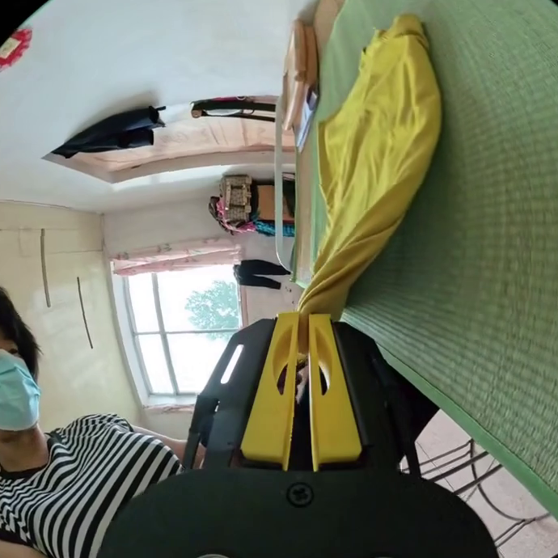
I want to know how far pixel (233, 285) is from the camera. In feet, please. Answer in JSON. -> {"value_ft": 10.3}
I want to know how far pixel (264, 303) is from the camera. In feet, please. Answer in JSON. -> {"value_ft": 10.0}
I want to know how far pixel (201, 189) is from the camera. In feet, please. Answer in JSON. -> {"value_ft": 8.3}
